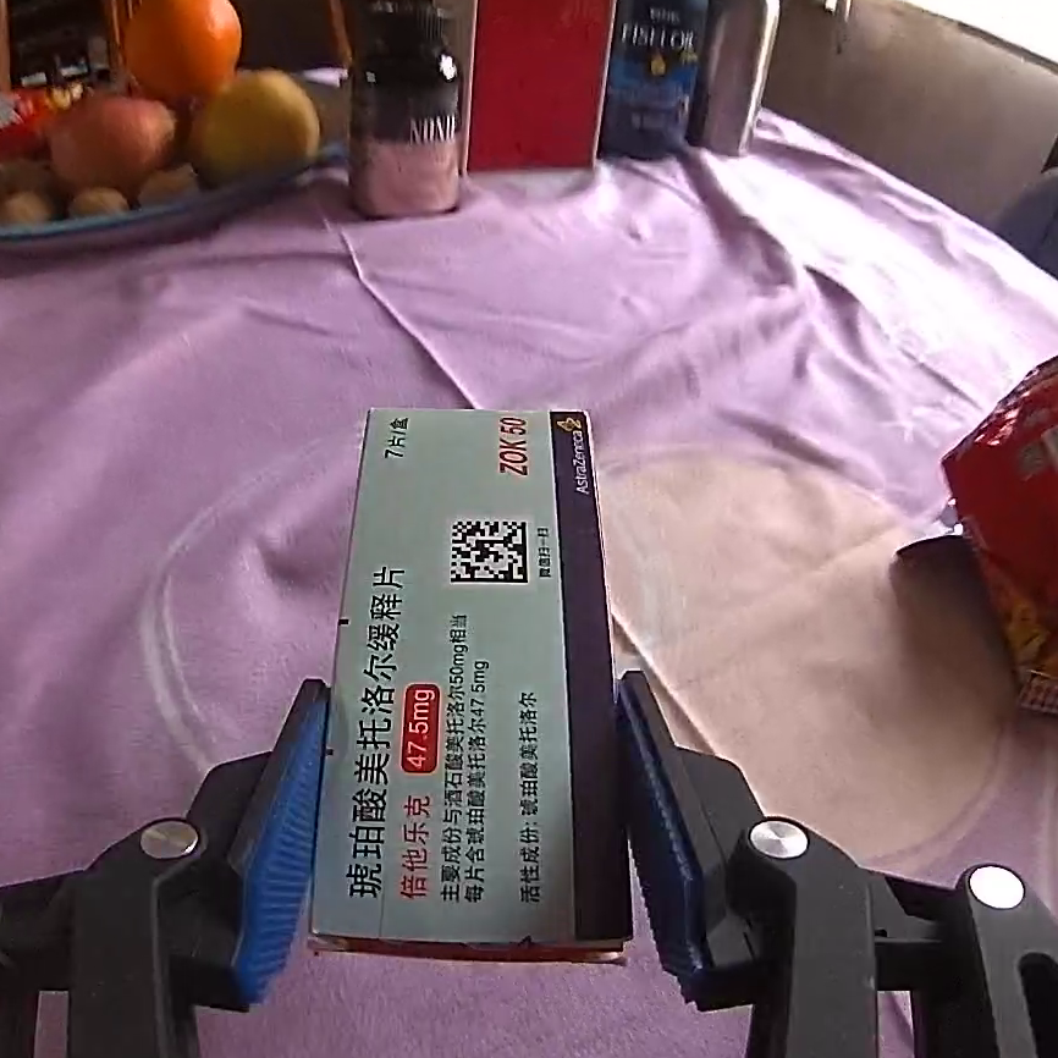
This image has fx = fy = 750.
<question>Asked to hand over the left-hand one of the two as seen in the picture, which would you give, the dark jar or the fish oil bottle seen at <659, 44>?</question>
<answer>the dark jar</answer>
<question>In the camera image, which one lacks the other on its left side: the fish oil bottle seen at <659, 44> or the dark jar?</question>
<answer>the dark jar</answer>
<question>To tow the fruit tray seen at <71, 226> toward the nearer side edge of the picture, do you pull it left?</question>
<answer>yes</answer>
